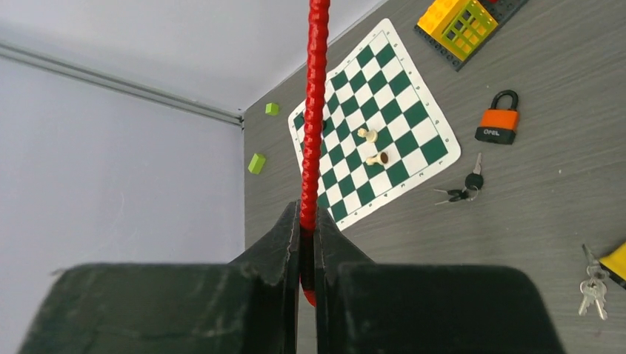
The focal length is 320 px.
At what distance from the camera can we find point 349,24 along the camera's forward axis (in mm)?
705

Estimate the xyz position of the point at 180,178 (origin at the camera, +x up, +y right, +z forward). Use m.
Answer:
(-0.005, -0.370, 0.894)

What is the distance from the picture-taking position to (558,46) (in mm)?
401

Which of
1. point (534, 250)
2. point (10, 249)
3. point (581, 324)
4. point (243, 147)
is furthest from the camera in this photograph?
point (243, 147)

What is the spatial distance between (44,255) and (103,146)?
0.272 meters

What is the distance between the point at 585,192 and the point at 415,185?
0.215 metres

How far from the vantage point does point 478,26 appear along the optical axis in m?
0.439

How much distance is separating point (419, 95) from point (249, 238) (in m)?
0.574

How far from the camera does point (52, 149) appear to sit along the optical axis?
0.712m

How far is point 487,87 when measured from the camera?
459 mm

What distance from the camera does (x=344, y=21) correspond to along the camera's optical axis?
0.699 m

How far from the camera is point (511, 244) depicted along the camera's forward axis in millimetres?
406

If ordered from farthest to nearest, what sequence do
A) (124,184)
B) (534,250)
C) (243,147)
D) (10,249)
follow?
1. (243,147)
2. (124,184)
3. (10,249)
4. (534,250)

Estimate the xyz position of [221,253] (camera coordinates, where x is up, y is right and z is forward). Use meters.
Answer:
(-0.219, -0.262, 0.912)

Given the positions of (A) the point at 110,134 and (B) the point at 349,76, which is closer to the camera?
(B) the point at 349,76

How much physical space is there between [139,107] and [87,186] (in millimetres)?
256

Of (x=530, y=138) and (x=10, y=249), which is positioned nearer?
(x=530, y=138)

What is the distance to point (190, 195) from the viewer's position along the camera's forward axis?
900mm

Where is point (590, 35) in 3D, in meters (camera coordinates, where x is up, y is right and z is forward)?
(0.168, 0.331, 0.378)

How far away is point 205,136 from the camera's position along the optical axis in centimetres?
98.6

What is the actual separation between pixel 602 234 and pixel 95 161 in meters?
0.942

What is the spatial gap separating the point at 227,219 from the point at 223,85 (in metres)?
0.388

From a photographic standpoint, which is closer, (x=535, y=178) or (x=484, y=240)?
(x=535, y=178)
